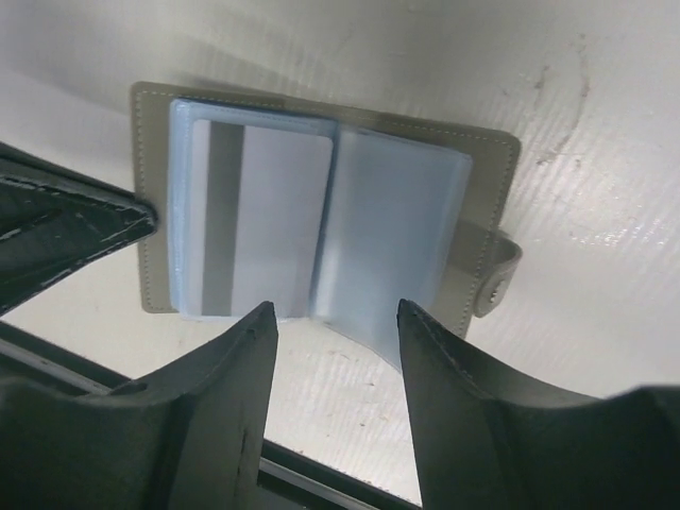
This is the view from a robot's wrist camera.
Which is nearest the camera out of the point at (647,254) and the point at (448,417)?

point at (448,417)

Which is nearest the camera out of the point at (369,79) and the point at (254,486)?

point at (254,486)

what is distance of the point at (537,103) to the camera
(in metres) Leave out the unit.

0.170

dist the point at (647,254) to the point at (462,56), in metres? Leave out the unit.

0.118

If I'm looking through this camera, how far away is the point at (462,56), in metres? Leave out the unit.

0.169

